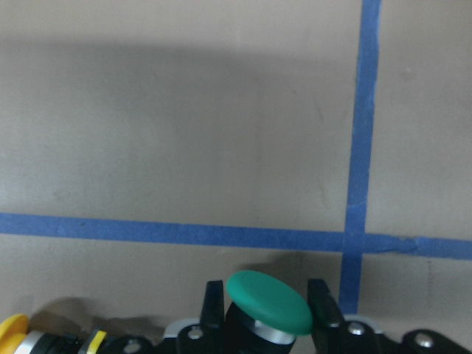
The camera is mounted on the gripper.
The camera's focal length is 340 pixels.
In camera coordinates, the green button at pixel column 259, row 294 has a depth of 5.5 inches.
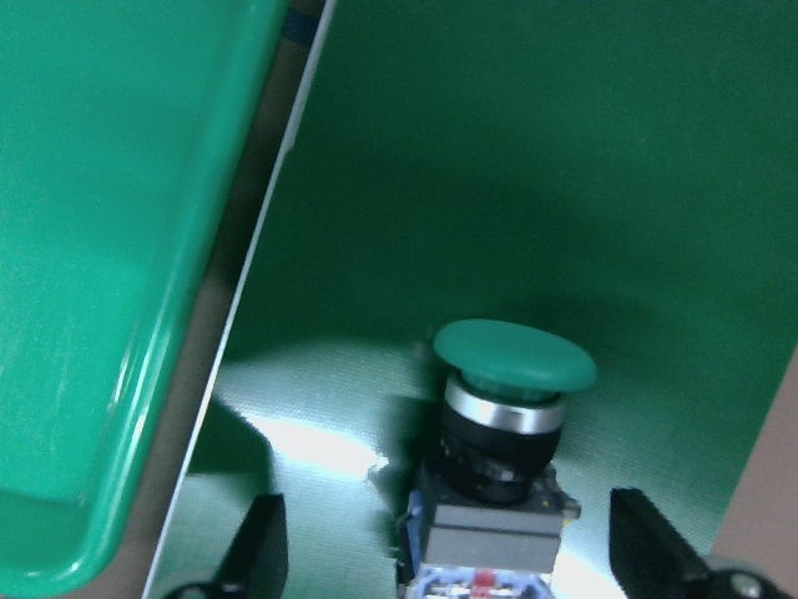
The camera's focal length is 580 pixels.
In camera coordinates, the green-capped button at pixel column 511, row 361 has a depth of 5.5 inches.
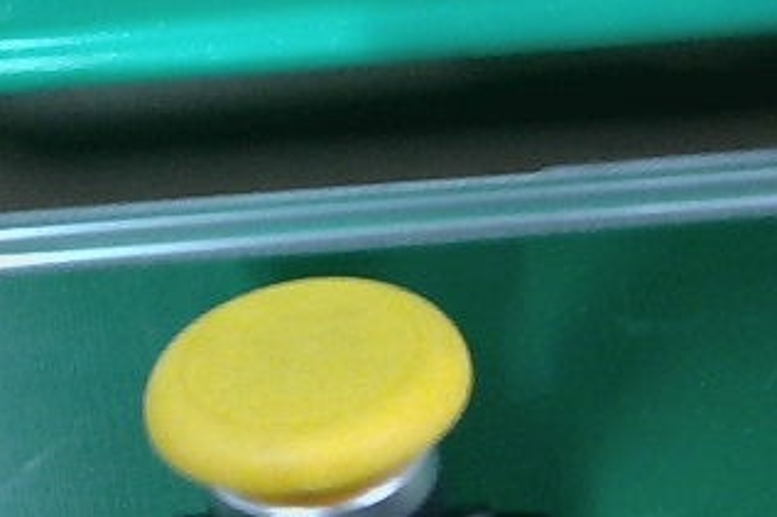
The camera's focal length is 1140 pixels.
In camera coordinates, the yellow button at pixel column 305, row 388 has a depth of 5.5 inches.
